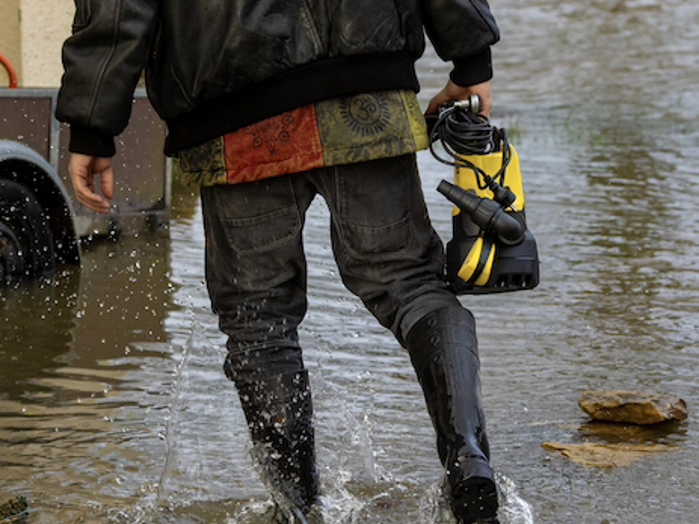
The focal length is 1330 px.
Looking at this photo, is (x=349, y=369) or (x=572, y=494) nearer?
(x=572, y=494)

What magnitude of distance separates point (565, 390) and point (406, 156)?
1502 millimetres

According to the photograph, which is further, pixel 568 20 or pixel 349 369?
pixel 568 20

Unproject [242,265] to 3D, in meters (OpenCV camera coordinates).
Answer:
(-0.24, 0.01, 3.04)

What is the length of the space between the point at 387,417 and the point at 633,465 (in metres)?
0.81

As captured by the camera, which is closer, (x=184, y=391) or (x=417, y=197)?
(x=417, y=197)

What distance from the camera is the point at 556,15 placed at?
14.3m

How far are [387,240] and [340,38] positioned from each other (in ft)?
1.50

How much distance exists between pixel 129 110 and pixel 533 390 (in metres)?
1.90

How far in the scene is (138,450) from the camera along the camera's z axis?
150 inches

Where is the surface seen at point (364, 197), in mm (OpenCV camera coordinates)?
(34, -144, 2943)

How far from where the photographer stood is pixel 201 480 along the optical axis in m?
3.60

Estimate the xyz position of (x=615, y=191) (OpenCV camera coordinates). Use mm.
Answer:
(1493, -398, 7403)

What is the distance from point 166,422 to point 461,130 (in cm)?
153

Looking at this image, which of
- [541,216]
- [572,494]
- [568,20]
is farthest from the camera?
[568,20]

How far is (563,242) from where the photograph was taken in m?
6.28

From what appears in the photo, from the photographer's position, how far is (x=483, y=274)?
2.94m

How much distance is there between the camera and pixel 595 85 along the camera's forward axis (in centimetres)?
1129

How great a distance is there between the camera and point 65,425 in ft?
13.3

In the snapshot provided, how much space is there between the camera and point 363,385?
435cm

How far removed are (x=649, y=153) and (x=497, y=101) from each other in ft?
9.38

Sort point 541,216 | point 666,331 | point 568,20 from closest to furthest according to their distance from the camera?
point 666,331 < point 541,216 < point 568,20

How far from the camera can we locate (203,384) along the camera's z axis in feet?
14.5
